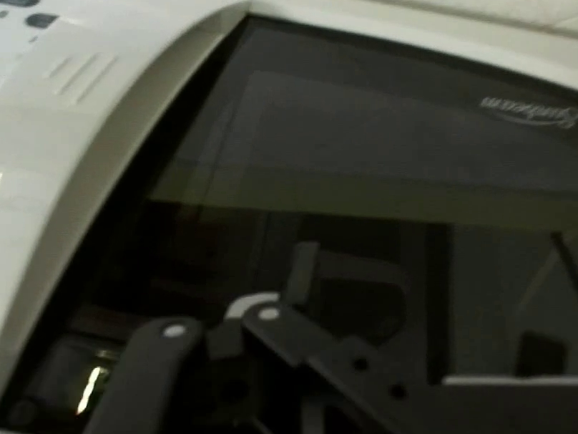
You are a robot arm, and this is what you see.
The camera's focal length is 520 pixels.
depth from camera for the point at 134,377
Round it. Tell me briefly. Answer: It's about 4 inches away.
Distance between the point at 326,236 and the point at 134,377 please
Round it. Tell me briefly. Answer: Roughly 4 inches in a straight line.
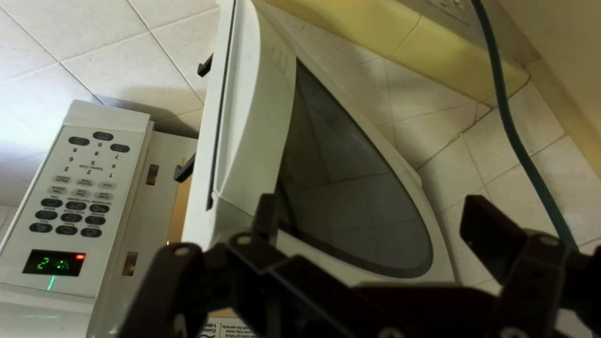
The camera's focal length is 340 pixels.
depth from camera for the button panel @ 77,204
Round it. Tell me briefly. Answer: It's about 12 inches away.
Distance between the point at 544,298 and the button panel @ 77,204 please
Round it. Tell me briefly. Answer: Roughly 14 inches in a straight line.
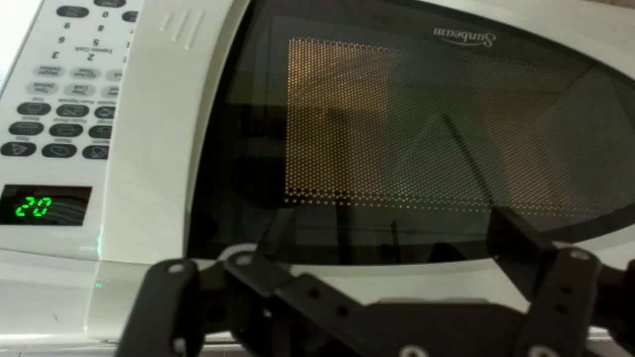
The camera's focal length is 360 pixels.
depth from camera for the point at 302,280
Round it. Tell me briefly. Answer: It's about 4 inches away.
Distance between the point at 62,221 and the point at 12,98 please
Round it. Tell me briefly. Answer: Roughly 3 inches in a straight line.
